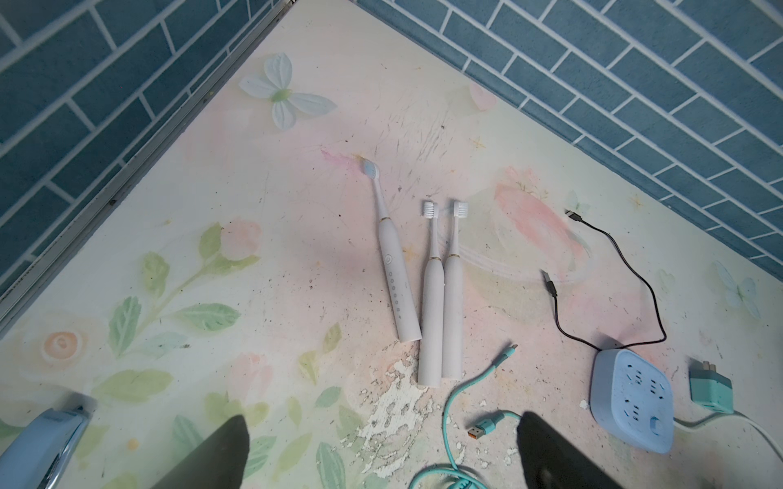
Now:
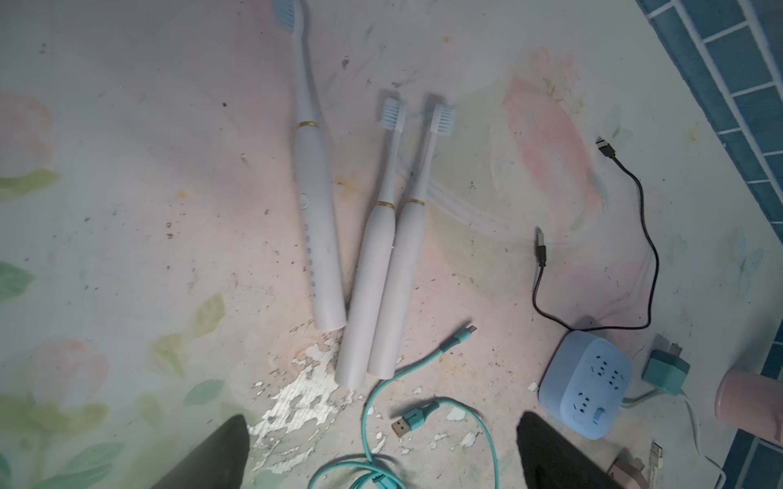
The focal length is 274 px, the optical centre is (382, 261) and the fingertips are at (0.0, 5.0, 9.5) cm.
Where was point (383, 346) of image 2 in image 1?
[451, 353]
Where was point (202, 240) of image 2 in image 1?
[328, 289]
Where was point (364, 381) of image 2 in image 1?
[440, 386]
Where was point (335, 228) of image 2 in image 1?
[407, 274]
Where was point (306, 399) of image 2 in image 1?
[397, 406]
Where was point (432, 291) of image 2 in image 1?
[476, 319]
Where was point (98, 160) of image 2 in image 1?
[278, 248]
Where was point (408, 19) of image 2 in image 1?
[429, 165]
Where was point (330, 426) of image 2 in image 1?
[419, 432]
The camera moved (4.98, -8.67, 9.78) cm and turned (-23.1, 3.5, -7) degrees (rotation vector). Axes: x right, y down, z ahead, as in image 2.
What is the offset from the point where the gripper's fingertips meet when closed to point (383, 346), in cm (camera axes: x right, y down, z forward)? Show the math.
Match in image 1: (451, 353)
Lens distortion: small
Corrected for the turn = (451, 353) rotated by (23.1, -3.5, 7) degrees = (426, 245)
Shift in y = 245 - 346 = -101 px
Pixels from centre = 245 - 261 = -16 px
Depth = (focal length * move down - pixels from centre * move ahead) / shift = (274 * (-8.67) - (-16) * 9.78) / (-101) = (-2375.58 - (-156.48)) / (-101) = -2219.1 / (-101) = 22.0 cm
Right of the camera ~ 0.0 cm
Down from the camera ~ 6.4 cm
Offset = (right, down, depth) - fingertips = (0.0, 6.4, 22.0) - (0.0, 5.0, 9.5) = (0.0, 1.4, 12.5) cm
Is that point where the fingertips would close? no
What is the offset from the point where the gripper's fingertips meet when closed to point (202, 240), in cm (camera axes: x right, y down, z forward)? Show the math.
Match in image 1: (328, 289)
Lens distortion: small
Corrected for the turn = (328, 289) rotated by (23.1, -3.5, 7) degrees = (311, 167)
Shift in x = 311 - 202 = 109 px
Pixels from centre = 311 - 382 = -71 px
Depth = (focal length * move right - pixels from centre * move ahead) / shift = (274 * 4.98 - (-71) * 9.78) / 109 = (1364.52 - (-694.38)) / 109 = 2058.9 / 109 = 18.9 cm
Right of the camera = (x - centre x) * depth / focal length = (202 - 382) * 18.9 / 274 = -12.4 cm
Down from the camera = (y - centre y) * depth / focal length = (240 - 261) * 18.9 / 274 = -1.4 cm
Offset = (right, down, depth) - fingertips = (-12.4, -1.4, 18.9) - (0.0, 5.0, 9.5) = (-12.4, -6.4, 9.4) cm
Is that point where the fingertips would close? no
